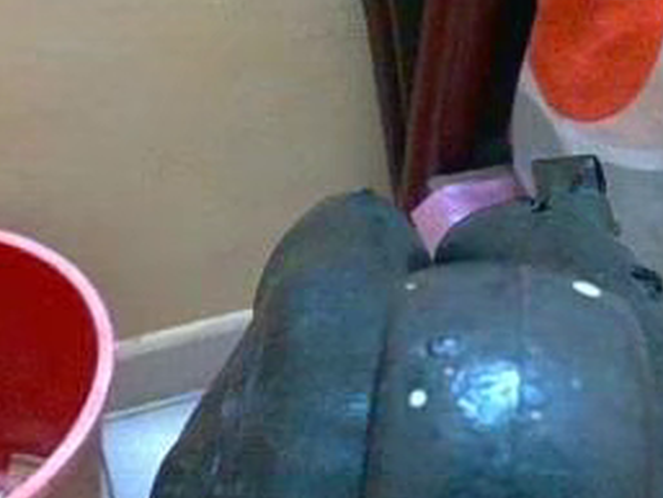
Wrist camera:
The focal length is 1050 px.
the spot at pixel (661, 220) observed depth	51.9 centimeters
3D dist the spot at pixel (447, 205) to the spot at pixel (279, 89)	17.2 centimeters
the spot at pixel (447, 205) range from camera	70.4 centimeters
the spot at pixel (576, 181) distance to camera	9.5 centimeters
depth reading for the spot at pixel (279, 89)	79.1 centimeters
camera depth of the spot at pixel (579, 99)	56.7 centimeters
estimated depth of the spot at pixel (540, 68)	60.1 centimeters
